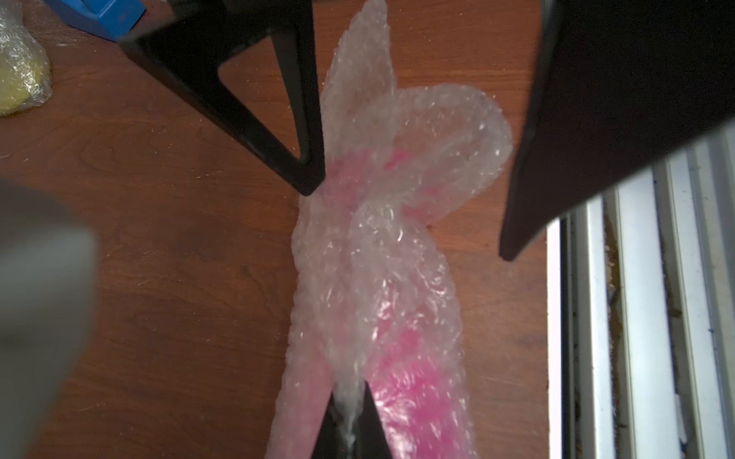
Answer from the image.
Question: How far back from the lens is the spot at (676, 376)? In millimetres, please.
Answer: 165 millimetres

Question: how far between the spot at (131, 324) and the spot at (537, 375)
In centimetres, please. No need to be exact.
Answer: 27 centimetres

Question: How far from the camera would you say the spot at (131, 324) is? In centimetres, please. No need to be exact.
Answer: 20 centimetres

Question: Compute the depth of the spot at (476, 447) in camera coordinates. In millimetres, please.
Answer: 159 millimetres

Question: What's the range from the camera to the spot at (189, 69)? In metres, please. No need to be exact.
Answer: 0.08 metres

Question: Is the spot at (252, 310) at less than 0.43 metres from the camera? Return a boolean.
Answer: True

